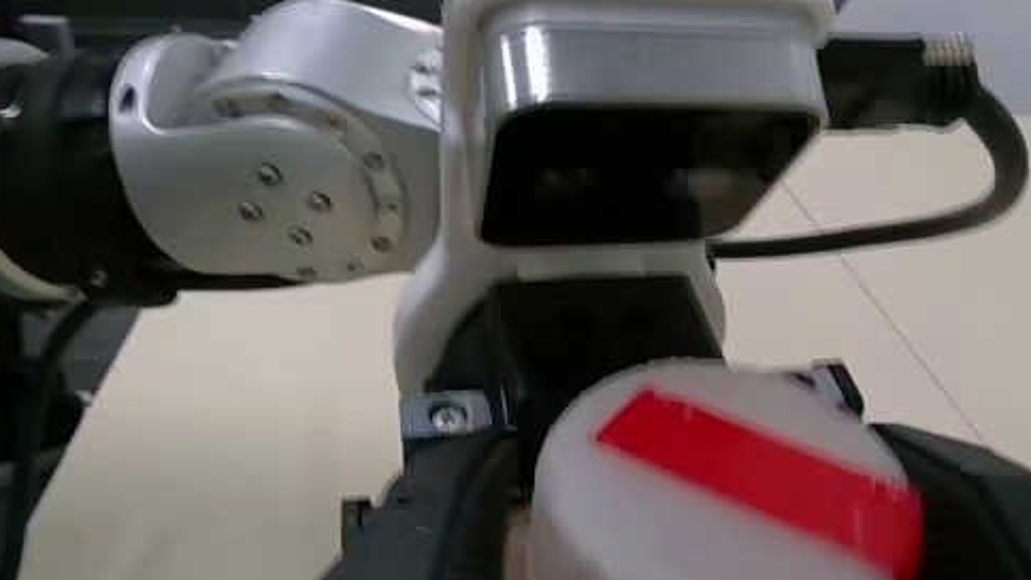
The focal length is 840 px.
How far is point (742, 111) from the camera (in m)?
0.097
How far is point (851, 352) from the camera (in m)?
0.428
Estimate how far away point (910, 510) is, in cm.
8.4
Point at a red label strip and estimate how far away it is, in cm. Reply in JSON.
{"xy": [863, 512], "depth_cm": 8.2}
